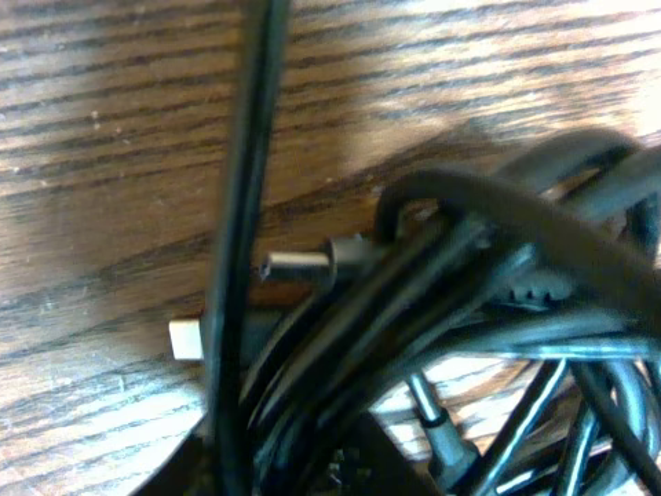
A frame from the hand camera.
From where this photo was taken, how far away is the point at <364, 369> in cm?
7.6 cm or so.
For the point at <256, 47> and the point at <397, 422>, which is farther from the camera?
That's the point at <397, 422>.
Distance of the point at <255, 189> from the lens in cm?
Depth: 7.2 cm.
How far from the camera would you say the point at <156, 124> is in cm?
The point at <156, 124> sits about 6.4 cm away.
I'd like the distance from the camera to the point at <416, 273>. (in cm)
The depth is 7.1 cm.
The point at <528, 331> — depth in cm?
That's 8.1 cm.
